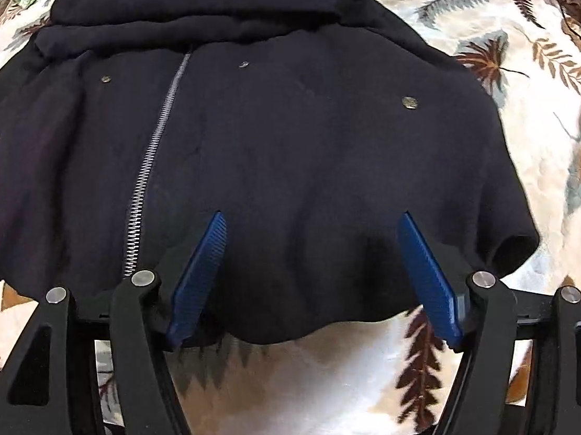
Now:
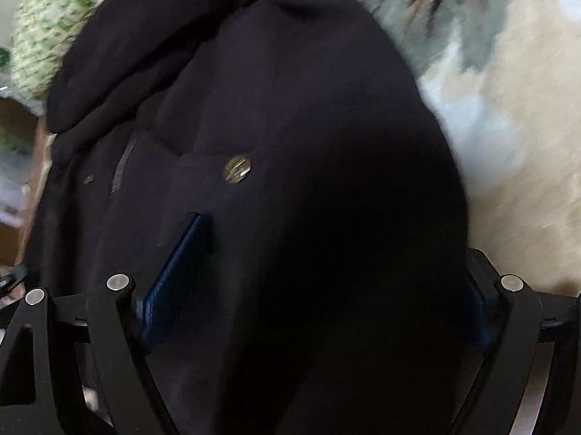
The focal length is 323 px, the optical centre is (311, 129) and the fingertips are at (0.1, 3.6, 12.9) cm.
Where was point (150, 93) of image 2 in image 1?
[225, 40]
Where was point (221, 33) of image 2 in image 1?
[323, 33]
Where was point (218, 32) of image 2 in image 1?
[318, 30]
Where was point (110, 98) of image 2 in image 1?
[176, 22]
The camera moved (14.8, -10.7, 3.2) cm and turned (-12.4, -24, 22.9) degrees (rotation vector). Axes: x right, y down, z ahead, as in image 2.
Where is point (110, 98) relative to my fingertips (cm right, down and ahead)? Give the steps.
Same point in image 1: (176, 22)
Lens distortion: too large to triangulate
Depth by eye ~ 28.2 cm
Right of the camera ~ -20.6 cm
Down from the camera ~ -3.2 cm
From the fingertips = (right, down, depth) - fingertips = (-20.6, -3.2, 28.2) - (0.1, 3.6, 12.9) = (-20.7, -6.8, 15.3) cm
Between the fingers? no
